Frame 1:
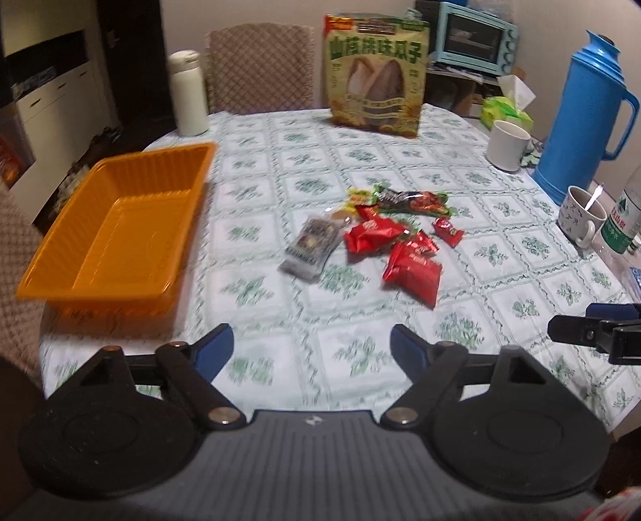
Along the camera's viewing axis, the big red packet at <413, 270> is 0.292 metres out.
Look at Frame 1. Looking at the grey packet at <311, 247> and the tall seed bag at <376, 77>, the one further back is the tall seed bag.
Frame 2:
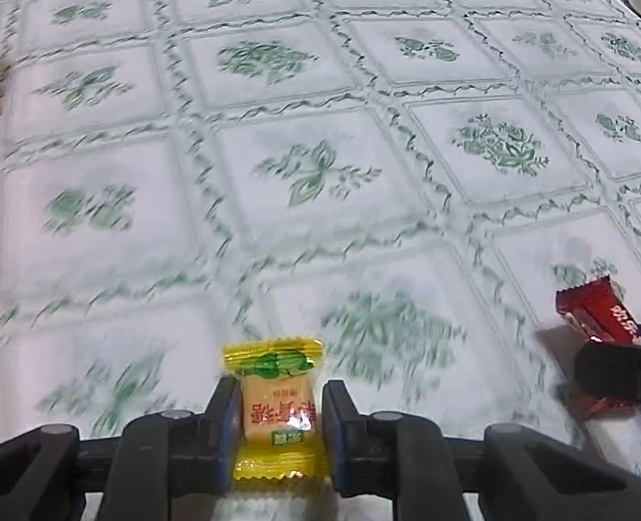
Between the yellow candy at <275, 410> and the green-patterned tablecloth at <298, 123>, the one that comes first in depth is the yellow candy.
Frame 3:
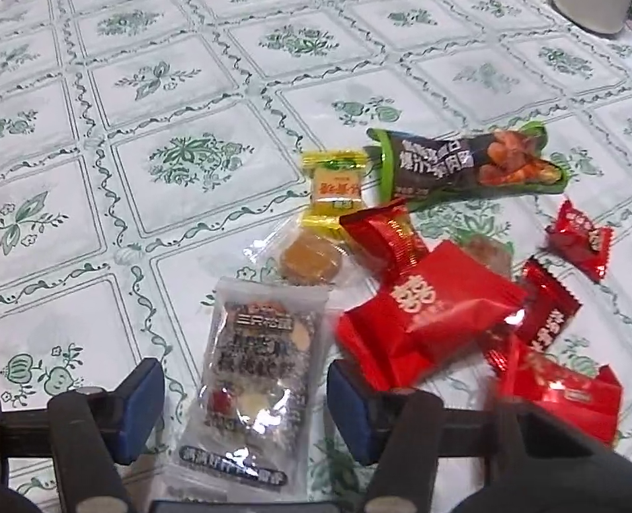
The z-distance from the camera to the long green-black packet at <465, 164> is 0.229 metres.
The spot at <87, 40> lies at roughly 0.313 metres from the camera.
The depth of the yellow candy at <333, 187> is 0.225 metres.
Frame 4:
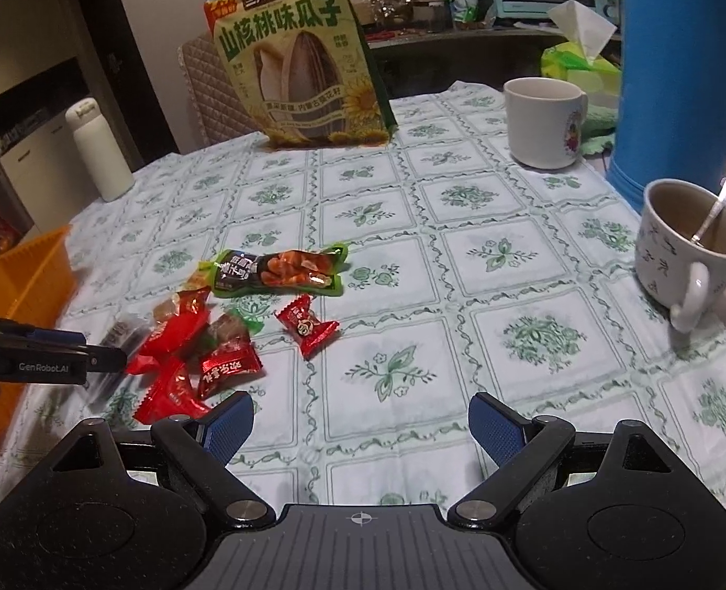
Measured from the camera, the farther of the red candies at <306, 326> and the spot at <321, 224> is the spot at <321, 224>.
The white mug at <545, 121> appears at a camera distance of 0.321 metres.
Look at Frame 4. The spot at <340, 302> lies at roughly 0.283 metres from the camera.
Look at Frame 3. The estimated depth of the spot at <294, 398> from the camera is 0.158 metres.
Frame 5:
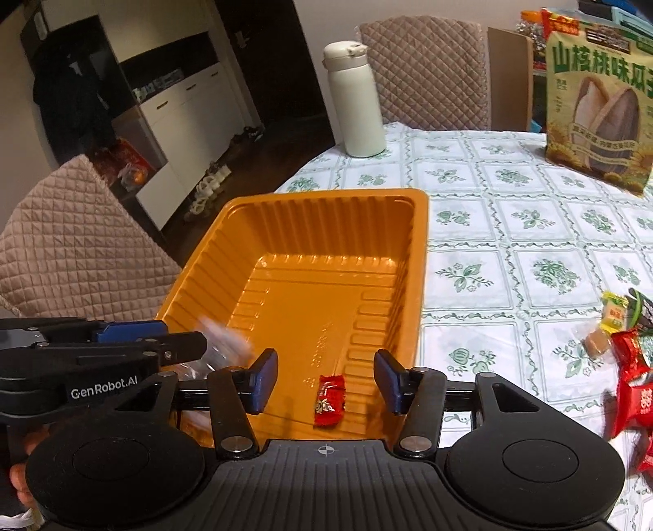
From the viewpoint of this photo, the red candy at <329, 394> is 0.206 metres away.
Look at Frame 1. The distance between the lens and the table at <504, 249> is 0.355 metres.
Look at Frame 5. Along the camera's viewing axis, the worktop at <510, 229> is 0.286 metres out.
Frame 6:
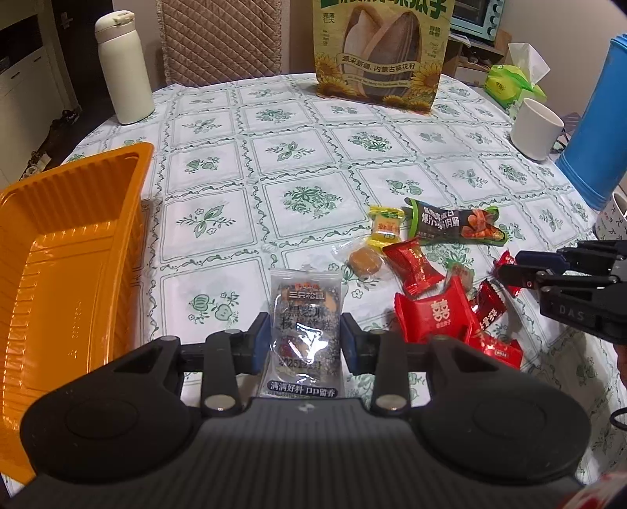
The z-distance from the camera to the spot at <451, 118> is 0.407 metres.
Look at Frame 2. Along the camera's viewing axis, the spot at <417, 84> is 0.288 metres out.
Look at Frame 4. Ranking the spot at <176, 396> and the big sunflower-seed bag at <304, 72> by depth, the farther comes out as the big sunflower-seed bag at <304, 72>.
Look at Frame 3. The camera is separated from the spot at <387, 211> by 0.210 metres.
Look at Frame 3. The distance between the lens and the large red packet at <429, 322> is 0.170 metres.
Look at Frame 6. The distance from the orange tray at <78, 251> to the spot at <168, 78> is 0.896 metres.
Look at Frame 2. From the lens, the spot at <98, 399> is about 0.169 metres away.
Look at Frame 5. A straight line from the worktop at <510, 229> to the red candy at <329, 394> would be 0.254 metres long.
